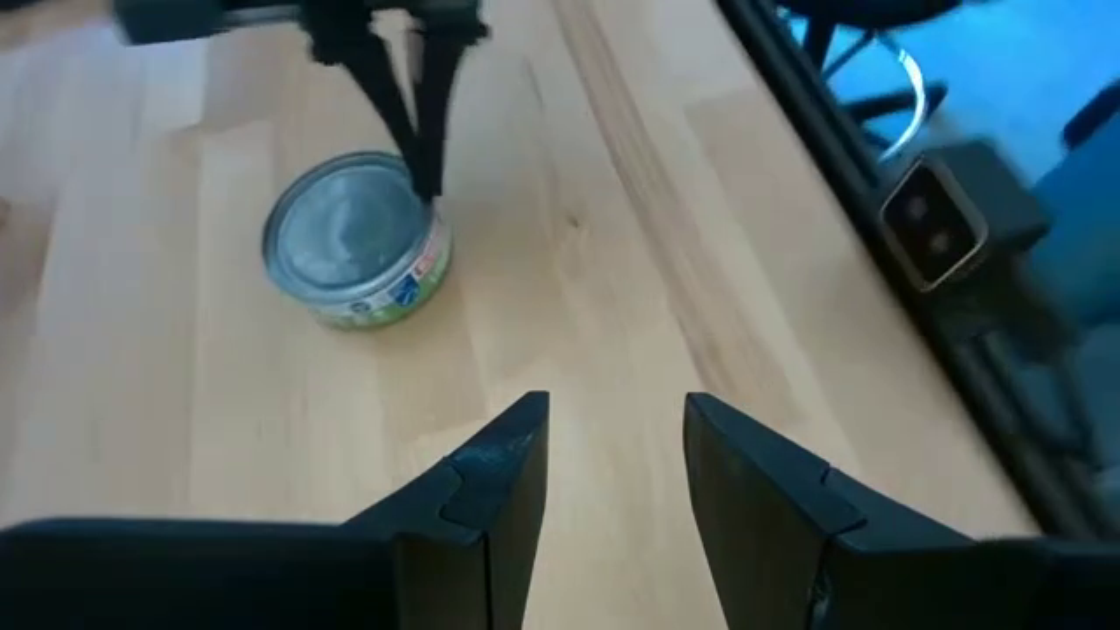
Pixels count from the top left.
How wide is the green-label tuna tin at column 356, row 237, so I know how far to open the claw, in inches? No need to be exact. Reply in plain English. The green-label tuna tin at column 356, row 237 measures 3 in across.
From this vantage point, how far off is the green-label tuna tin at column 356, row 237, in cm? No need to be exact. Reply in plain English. The range from the camera to the green-label tuna tin at column 356, row 237 is 27 cm.
